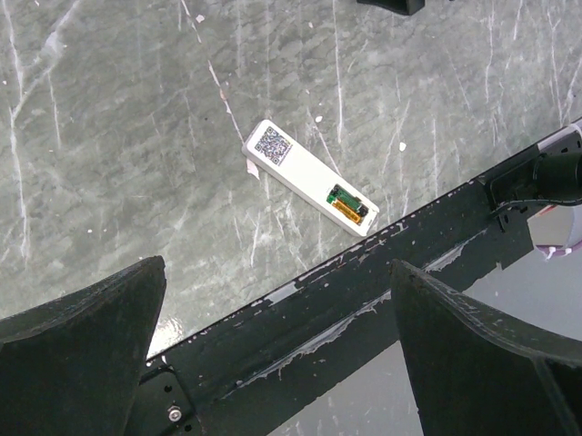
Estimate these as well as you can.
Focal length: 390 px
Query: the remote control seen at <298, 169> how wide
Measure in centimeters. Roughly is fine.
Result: 4
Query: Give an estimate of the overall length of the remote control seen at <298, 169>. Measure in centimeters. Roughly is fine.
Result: 15
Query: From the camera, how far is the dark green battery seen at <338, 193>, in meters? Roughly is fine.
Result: 0.38
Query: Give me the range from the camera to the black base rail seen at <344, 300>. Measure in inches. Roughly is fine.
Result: 16
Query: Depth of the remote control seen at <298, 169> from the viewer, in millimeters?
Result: 363
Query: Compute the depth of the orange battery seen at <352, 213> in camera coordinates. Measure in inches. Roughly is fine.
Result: 15
